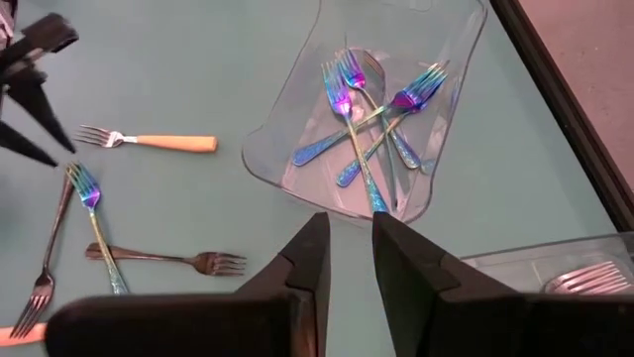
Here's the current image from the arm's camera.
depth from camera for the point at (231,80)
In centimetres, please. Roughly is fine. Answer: 45 centimetres
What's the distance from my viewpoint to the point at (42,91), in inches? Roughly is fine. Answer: 11 inches
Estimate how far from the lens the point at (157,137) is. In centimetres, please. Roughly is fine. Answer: 42 centimetres
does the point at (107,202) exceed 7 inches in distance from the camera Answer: yes
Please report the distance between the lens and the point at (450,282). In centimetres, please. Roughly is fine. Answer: 6 centimetres
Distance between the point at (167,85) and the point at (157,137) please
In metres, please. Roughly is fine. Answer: 0.09 metres
